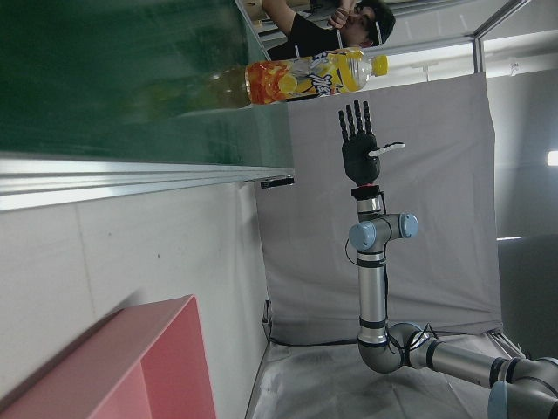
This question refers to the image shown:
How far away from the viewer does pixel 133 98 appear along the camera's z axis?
0.242 meters

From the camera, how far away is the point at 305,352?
5.039 feet

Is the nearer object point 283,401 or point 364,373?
point 283,401

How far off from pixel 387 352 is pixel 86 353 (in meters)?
0.932

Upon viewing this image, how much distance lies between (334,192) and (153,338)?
123.0 cm

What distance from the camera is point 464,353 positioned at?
44.59 inches

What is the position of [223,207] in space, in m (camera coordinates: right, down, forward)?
(-0.162, -0.004, 1.155)

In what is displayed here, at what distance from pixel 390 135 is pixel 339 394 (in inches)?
37.42

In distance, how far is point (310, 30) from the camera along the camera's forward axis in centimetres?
173.6

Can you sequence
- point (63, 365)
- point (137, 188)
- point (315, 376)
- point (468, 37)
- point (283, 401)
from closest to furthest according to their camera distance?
point (137, 188)
point (63, 365)
point (283, 401)
point (315, 376)
point (468, 37)

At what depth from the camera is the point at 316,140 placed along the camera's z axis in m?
1.595

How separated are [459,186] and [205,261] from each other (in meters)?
1.081

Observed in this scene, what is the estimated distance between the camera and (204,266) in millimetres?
937

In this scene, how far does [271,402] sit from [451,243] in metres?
0.906

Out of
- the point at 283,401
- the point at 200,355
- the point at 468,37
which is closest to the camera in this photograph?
the point at 200,355

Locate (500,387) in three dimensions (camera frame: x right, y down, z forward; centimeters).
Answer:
(50.2, 40.7, 91.5)

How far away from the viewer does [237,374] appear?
1102 millimetres

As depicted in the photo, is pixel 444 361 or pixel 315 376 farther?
pixel 315 376

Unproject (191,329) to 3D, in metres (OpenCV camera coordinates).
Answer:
(-0.130, 0.177, 0.591)

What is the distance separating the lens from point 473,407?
3.761 feet

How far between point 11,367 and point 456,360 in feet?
3.581

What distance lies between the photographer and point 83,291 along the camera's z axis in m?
0.492

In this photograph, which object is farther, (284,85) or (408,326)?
(408,326)
